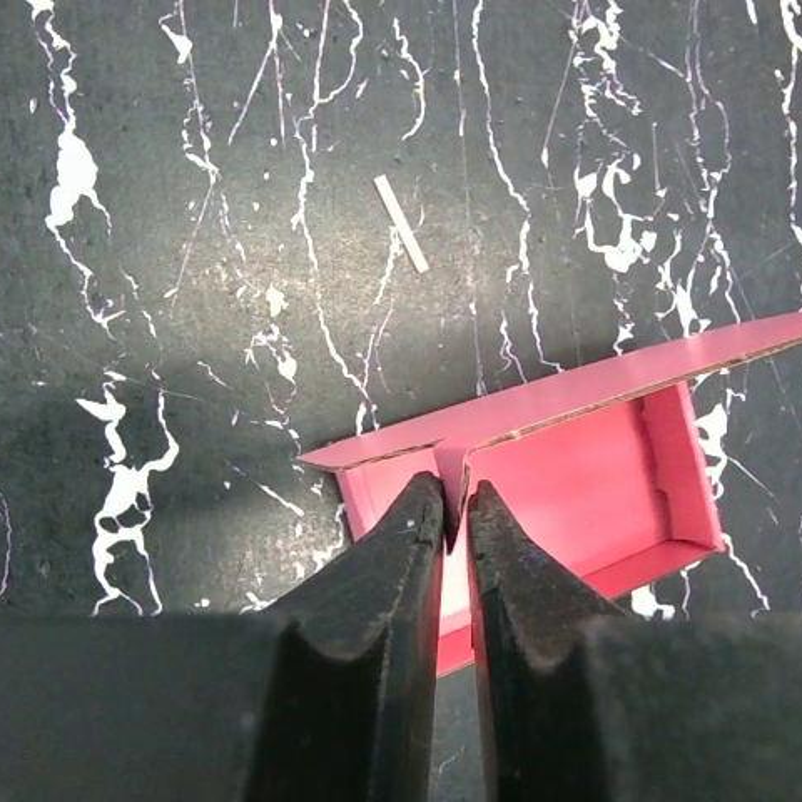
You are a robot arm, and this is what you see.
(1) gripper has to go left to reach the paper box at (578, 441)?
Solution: No.
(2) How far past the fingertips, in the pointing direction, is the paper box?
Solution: Around 8.5 centimetres.
